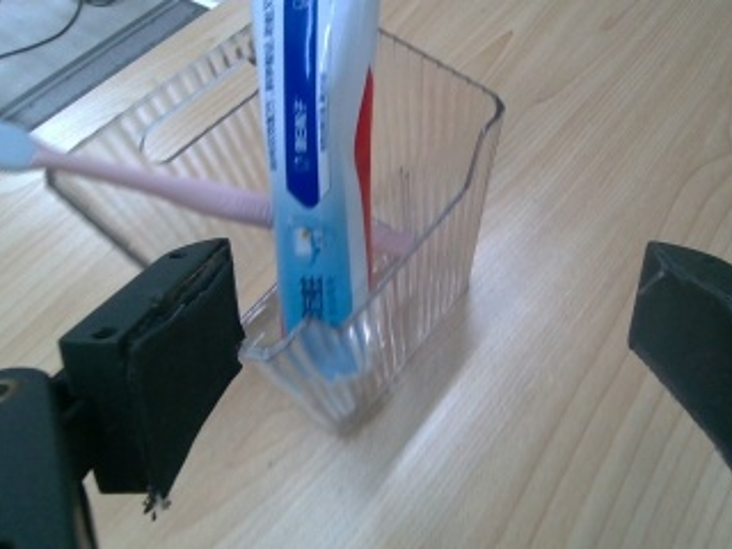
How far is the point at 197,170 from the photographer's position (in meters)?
0.196

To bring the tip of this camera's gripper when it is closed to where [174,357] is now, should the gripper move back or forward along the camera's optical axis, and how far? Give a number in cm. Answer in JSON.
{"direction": "back", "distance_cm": 3.1}

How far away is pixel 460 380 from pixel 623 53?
250 mm

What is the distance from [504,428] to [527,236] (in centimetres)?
9.9

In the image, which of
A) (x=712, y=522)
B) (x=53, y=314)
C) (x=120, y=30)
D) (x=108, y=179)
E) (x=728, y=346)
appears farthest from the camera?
(x=120, y=30)

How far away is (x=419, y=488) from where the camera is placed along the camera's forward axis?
0.642 feet

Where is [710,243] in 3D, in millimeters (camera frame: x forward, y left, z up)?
(234, -172, 15)

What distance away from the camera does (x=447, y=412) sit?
209 mm

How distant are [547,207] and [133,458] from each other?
9.23 inches

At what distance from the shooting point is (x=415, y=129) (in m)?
0.196

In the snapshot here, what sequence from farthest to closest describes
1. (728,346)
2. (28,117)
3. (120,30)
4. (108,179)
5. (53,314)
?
(120,30)
(28,117)
(53,314)
(108,179)
(728,346)

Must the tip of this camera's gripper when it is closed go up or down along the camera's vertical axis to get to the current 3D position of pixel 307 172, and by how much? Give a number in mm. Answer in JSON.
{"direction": "up", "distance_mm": 33}

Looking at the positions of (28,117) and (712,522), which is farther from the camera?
(28,117)

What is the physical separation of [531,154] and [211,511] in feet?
0.783

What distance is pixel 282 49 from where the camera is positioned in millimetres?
143

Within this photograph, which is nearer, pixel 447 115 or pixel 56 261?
pixel 447 115

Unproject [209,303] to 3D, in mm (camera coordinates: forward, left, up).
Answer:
(91, 28, -5)

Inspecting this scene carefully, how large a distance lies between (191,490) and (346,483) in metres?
0.064

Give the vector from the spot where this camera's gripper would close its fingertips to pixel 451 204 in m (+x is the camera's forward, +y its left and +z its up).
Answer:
(0.054, -0.010, 0.025)

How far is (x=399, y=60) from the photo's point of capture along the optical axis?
176mm

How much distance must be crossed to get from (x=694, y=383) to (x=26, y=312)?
295 millimetres

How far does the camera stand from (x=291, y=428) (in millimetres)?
216

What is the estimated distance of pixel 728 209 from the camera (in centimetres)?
24.2

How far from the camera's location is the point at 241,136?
0.202 m

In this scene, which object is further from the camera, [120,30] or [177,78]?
[120,30]

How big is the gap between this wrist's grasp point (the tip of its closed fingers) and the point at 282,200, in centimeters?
7.1

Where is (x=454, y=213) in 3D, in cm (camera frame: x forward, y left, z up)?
(17.0, -3.1, 2.1)
